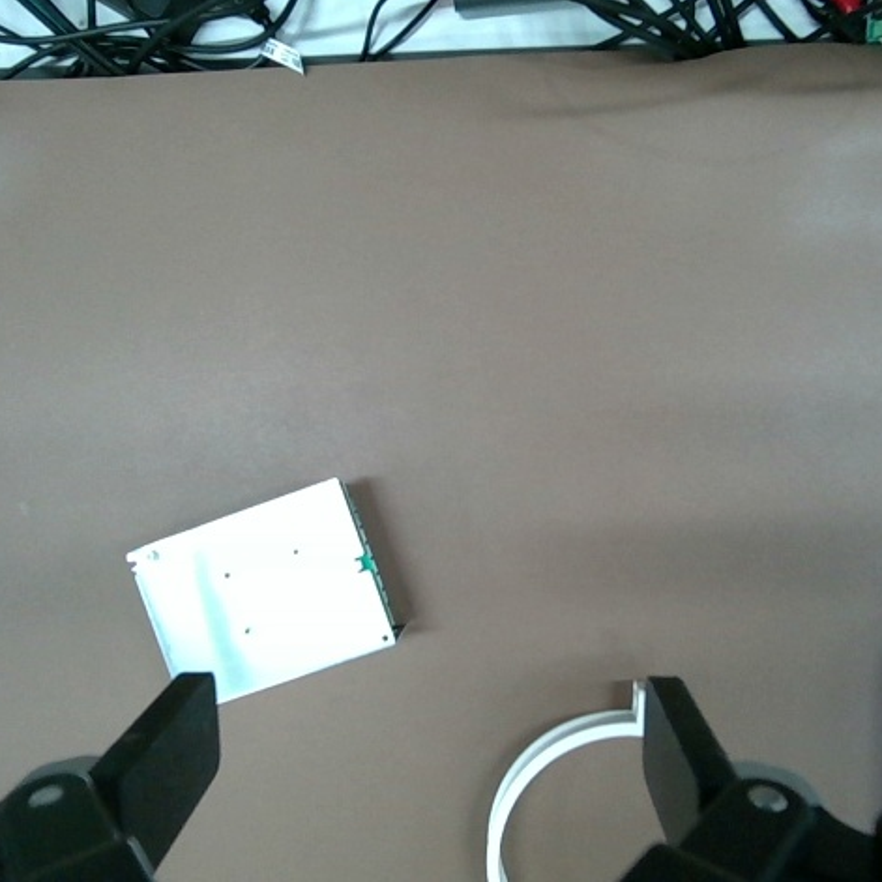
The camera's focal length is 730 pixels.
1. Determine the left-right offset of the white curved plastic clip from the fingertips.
0.088 metres to the right
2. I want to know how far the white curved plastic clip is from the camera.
about 0.412 metres
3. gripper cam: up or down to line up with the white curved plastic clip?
down
